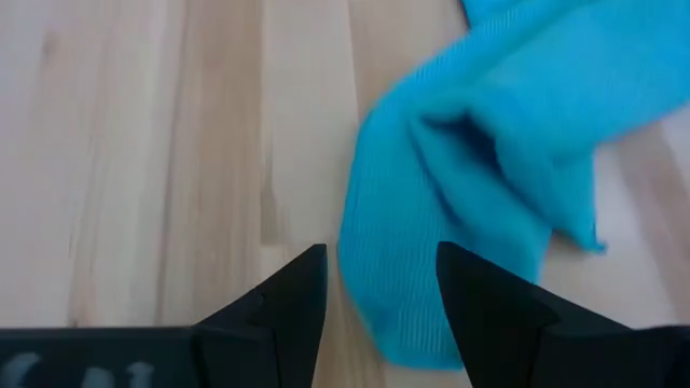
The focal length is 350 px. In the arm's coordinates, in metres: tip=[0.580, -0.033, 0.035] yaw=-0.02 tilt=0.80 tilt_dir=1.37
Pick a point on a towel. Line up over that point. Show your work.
Towel: pixel (564, 71)
Spot straight below the gripper: (365, 273)
Gap right in the image: about 0.080 m
Gap up in the image: about 0.082 m
Image right, in the arm's axes = (cos(yaw), sin(yaw)) = (cos(-0.02), sin(-0.02)) = (1.000, -0.020)
Image up, in the arm's axes = (-sin(yaw), cos(yaw)) = (0.020, 1.000)
Move = gap right * image right + gap up * image up = 0.080 * (1.000, -0.020) + 0.082 * (0.020, 1.000) = (0.082, 0.080) m
New position = tip + move = (0.580, -0.033) + (0.082, 0.080) = (0.662, 0.047) m
Length of the move = sqrt(0.082^2 + 0.080^2) = 0.115 m
Lined up already (within 0.02 m)? 0.115 >= 0.02, so no
